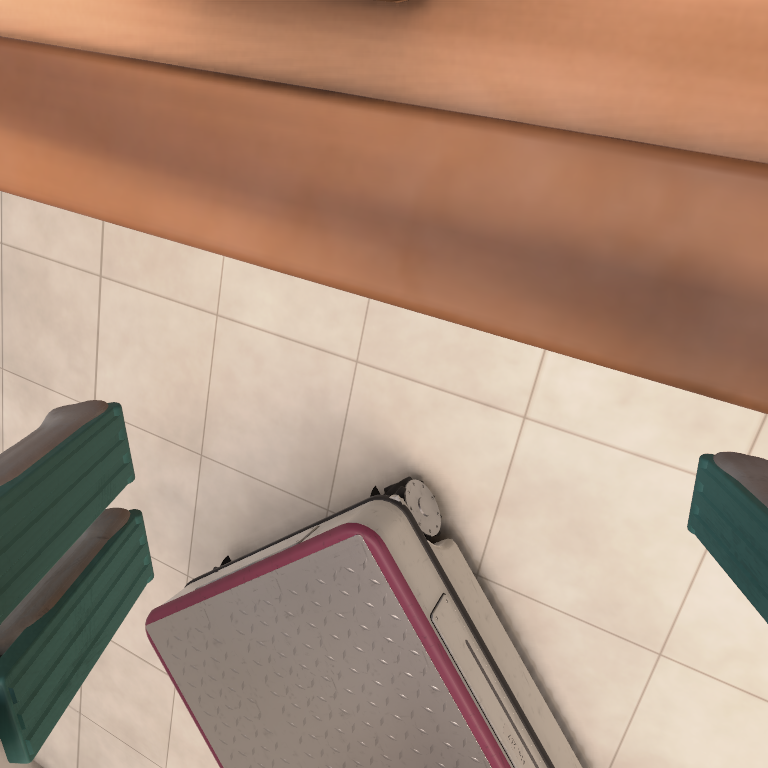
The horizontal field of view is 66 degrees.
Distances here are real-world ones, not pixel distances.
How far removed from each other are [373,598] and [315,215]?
0.75 metres

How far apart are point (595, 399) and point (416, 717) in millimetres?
524

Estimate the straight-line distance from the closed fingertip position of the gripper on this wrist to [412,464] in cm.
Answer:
90.7

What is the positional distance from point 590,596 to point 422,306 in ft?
3.05

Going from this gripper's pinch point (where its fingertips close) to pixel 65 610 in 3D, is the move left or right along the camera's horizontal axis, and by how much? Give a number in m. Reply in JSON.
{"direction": "left", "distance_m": 0.062}

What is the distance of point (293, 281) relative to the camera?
104.5 cm

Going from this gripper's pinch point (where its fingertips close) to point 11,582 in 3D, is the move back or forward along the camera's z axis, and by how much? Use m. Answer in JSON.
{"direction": "back", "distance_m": 0.040}

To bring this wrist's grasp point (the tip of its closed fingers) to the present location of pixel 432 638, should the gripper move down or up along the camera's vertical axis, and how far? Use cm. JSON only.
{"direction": "down", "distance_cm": 32.2}

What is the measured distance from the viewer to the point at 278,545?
0.96 m

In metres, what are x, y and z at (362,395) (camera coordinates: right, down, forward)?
(-0.038, 0.020, 1.039)

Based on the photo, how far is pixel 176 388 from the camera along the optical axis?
121.1 centimetres

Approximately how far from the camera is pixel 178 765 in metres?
1.49

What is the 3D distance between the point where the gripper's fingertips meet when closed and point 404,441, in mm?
899

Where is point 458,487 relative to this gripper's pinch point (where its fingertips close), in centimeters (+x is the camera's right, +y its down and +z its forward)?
(12.0, 15.1, 87.3)

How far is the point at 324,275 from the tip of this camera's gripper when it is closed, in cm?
6.7

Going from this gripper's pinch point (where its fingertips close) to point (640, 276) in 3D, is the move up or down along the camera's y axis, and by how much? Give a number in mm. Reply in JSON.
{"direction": "up", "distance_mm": 47}

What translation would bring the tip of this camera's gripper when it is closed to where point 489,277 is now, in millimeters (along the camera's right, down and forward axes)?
(20, -50, 15)

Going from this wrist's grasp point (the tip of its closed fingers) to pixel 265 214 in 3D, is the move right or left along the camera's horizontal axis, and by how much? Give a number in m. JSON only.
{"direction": "left", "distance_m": 0.039}

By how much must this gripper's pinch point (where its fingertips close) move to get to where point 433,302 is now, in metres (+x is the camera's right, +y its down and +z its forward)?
(0.007, -0.044, 0.023)

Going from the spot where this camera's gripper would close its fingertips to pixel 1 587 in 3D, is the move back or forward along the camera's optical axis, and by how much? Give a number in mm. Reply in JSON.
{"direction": "back", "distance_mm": 41}
